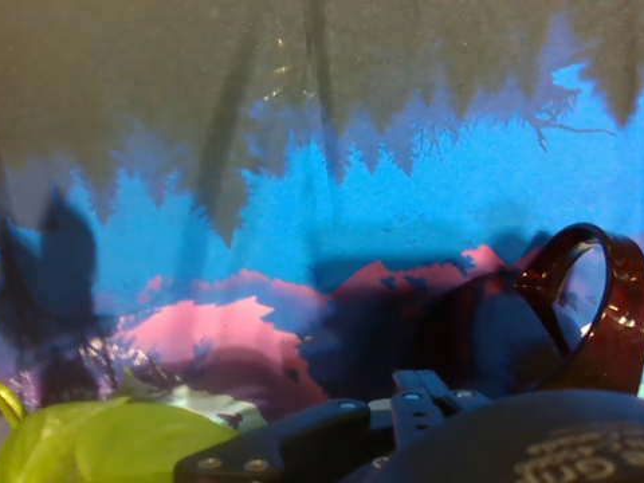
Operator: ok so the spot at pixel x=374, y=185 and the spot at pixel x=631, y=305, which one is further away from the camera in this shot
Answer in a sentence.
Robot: Out of the spot at pixel x=374, y=185 and the spot at pixel x=631, y=305, the one further from the camera is the spot at pixel x=374, y=185.
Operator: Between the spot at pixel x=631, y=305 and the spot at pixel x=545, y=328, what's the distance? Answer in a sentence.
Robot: As the crow flies, the spot at pixel x=631, y=305 to the spot at pixel x=545, y=328 is 69 mm.
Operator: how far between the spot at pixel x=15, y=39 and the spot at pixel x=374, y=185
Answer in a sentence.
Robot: A string stretched from the spot at pixel x=15, y=39 to the spot at pixel x=374, y=185 would measure 254 mm.
